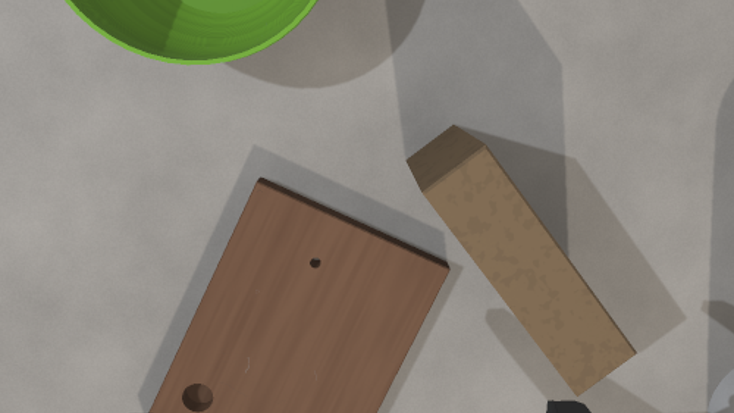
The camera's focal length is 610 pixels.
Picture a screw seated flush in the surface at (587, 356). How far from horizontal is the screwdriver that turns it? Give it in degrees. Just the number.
90

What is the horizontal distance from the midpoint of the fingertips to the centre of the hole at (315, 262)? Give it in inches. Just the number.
0.7

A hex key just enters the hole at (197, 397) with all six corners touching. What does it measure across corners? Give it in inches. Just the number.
0.4

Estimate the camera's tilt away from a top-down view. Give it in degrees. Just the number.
13

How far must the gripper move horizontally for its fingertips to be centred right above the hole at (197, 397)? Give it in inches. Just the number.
3.3

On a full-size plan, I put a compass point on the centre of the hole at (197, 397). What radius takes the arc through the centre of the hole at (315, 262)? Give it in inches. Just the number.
2.6

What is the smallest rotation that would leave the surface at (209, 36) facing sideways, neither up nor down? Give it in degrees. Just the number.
33

